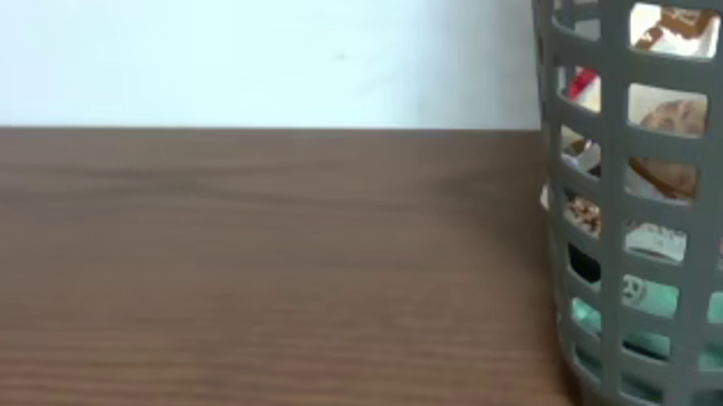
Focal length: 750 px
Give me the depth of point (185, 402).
I'd estimate 35.9 centimeters.
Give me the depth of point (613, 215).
I'd estimate 22.8 centimeters.
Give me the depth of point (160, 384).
I'd estimate 37.3 centimeters.
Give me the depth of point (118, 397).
I'd estimate 36.8 centimeters.
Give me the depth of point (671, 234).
I'd estimate 25.5 centimeters.
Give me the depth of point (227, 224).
I'd estimate 50.7 centimeters.
